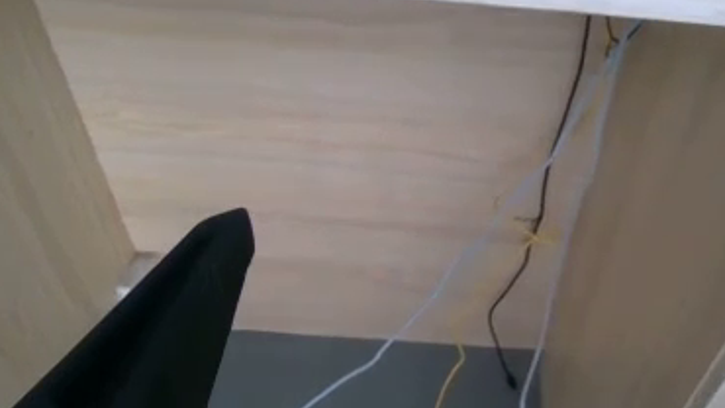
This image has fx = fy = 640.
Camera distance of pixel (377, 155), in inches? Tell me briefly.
Pixel (377, 155) has a depth from the camera of 37.8 inches.

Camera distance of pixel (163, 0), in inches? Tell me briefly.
Pixel (163, 0) has a depth from the camera of 33.5 inches.

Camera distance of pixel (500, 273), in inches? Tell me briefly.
Pixel (500, 273) has a depth from the camera of 42.7 inches.

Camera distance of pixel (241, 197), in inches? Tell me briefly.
Pixel (241, 197) has a depth from the camera of 41.8 inches.

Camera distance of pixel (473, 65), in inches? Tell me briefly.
Pixel (473, 65) has a depth from the camera of 33.0 inches.

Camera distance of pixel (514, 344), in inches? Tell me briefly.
Pixel (514, 344) has a depth from the camera of 47.5 inches.

